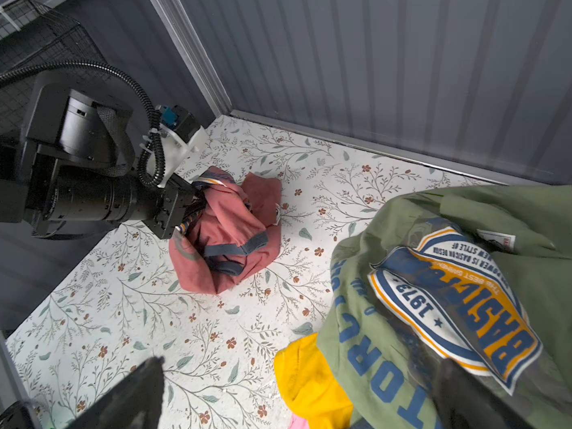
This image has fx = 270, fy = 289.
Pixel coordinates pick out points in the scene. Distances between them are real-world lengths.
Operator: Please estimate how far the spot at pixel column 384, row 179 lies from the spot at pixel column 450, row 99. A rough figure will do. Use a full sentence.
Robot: The actual distance between the spot at pixel column 384, row 179 and the spot at pixel column 450, row 99 is close to 0.16 meters.
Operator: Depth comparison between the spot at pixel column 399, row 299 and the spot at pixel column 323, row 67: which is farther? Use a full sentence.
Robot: Of the two, the spot at pixel column 399, row 299 and the spot at pixel column 323, row 67, the farther is the spot at pixel column 323, row 67.
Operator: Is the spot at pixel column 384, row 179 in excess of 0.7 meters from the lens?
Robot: No.
